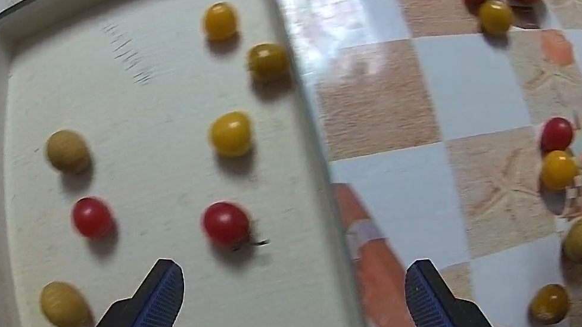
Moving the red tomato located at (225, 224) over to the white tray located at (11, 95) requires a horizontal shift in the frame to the left.
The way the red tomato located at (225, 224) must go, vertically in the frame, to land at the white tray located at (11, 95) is up.
